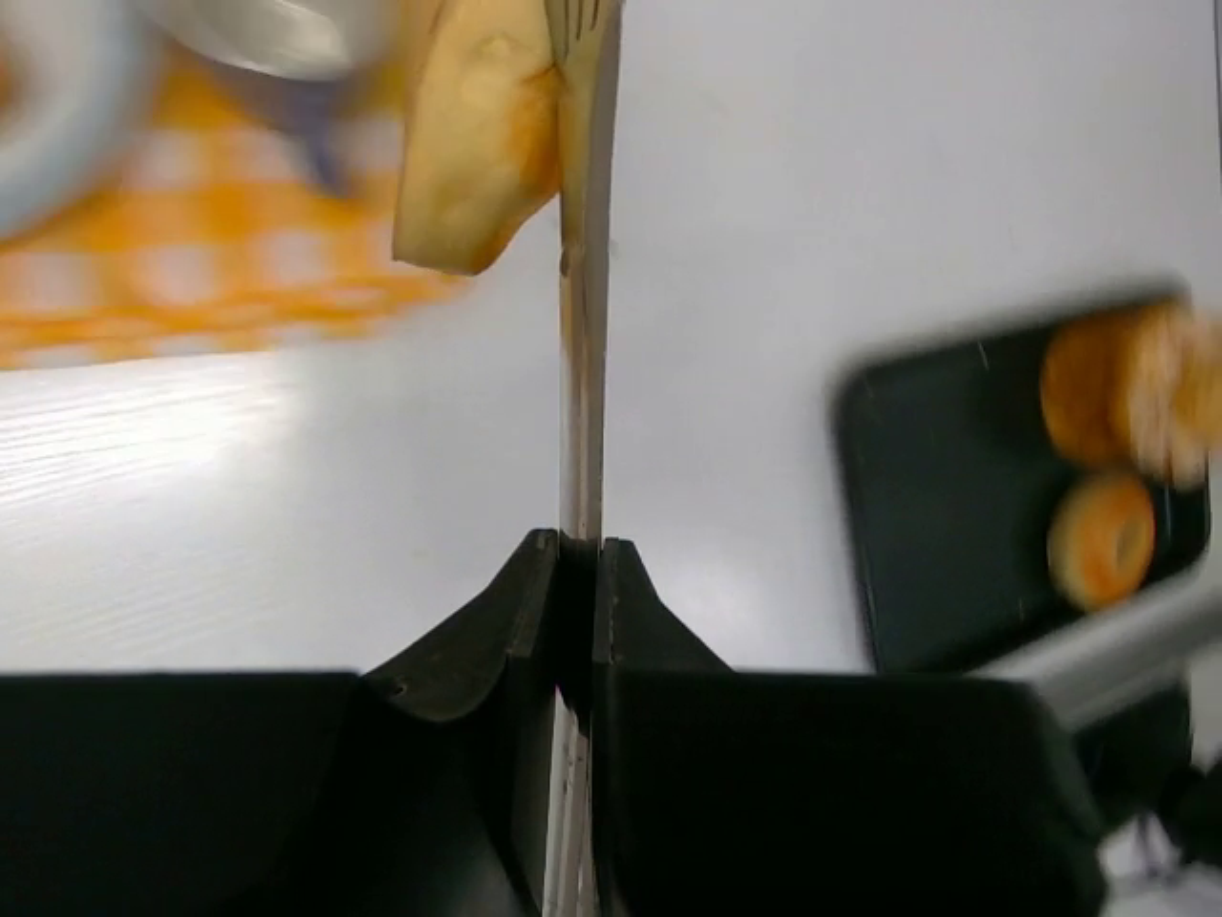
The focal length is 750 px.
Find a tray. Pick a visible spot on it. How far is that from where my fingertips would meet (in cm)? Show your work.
Where the fingertips would meet: at (580, 549), depth ≈ 14.9 cm
Tray: at (957, 478), depth ≈ 53.2 cm
Forward = object depth − fingertip depth = 53.2 − 14.9 = 38.3 cm
Right of the fingertips ≈ 25.3 cm
Down from the fingertips ≈ -0.7 cm
Straight-line distance = √(forward² + right² + down²) = √(38.3² + 25.3² + (-0.7)²) = 45.9 cm
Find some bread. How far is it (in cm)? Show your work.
Position in the image: (1100, 535)
Edge pixels: (1100, 474), (1100, 608)
Apparent span = 608 − 474 = 134 px
Physical span ≈ 10.3 cm
Depth = focal length × physical span ÷ apparent span = 750 × 10.3 ÷ 134 = 57.6 cm
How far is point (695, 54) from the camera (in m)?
0.430
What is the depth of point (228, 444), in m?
0.367
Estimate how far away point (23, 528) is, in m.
0.340
